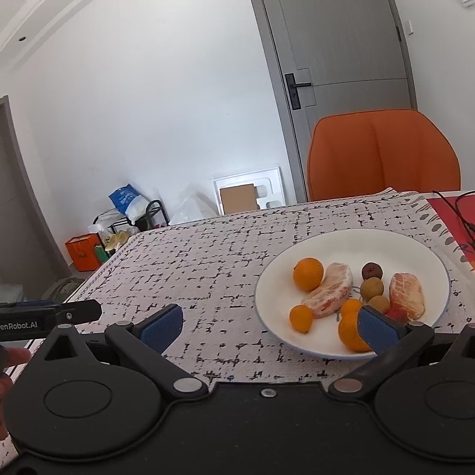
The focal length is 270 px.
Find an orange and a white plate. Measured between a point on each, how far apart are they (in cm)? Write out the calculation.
Orange: at (308, 271), depth ≈ 29.9 cm
White plate: at (398, 253), depth ≈ 30.2 cm
Gap in the image plane ≈ 11.3 cm
Depth gap = 30.2 − 29.9 = 0.3 cm
Distance = √(gap in the image plane² + depth gap²) = √(11.3² + 0.3²) = 11.3 cm
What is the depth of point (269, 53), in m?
1.358
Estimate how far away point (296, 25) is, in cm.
124.4
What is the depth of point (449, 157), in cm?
63.4
